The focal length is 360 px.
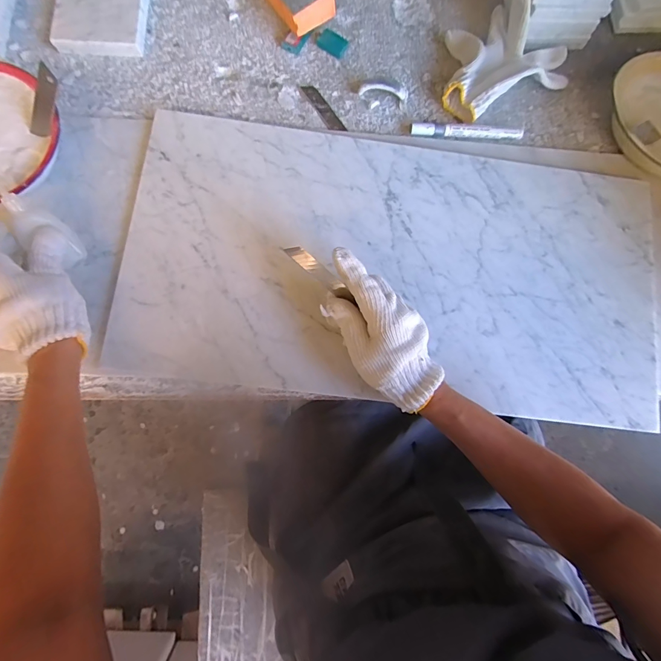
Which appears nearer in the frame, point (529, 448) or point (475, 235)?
point (529, 448)

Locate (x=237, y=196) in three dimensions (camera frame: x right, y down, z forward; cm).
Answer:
(-10.7, -15.6, 40.6)

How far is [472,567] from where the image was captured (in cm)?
34.3

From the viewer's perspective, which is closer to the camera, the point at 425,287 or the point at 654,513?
the point at 425,287

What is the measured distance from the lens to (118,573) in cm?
108.1

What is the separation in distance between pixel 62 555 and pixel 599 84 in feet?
2.70

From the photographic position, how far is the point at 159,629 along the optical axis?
98.3 cm

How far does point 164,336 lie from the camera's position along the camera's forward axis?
0.38m

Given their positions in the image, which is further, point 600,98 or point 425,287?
point 600,98

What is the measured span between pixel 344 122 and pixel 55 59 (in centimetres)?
38.3

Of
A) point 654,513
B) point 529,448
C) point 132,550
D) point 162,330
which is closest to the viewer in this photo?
point 529,448

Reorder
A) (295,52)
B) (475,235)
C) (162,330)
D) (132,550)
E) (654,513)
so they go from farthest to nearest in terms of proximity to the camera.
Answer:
(654,513) > (132,550) > (295,52) > (475,235) > (162,330)

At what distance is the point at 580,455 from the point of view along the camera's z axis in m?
1.23

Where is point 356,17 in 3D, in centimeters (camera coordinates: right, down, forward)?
(3.6, -44.4, 49.0)

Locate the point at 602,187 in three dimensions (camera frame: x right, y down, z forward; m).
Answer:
(0.335, -0.178, 0.442)

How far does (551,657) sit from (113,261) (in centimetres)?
49.0

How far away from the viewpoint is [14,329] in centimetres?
31.8

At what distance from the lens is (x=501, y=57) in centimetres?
48.2

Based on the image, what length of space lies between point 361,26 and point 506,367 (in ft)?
1.64

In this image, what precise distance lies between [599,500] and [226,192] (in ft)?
1.52

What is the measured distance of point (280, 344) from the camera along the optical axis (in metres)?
0.39

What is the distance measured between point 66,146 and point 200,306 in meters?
0.26

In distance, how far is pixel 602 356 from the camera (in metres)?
0.42
